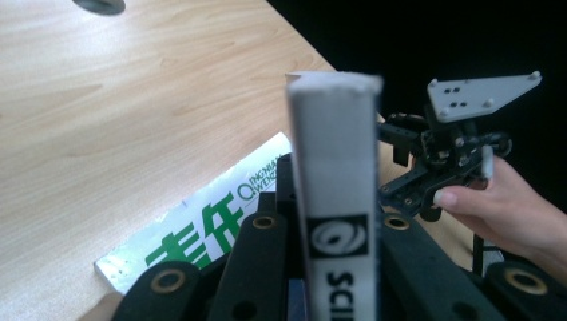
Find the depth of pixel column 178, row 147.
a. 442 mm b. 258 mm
b. 258 mm
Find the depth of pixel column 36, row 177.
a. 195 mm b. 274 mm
a. 195 mm
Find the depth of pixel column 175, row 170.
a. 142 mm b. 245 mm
b. 245 mm
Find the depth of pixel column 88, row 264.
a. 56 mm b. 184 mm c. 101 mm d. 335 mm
b. 184 mm
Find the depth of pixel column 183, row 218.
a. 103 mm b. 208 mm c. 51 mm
b. 208 mm
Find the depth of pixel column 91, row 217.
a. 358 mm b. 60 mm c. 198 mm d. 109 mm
c. 198 mm
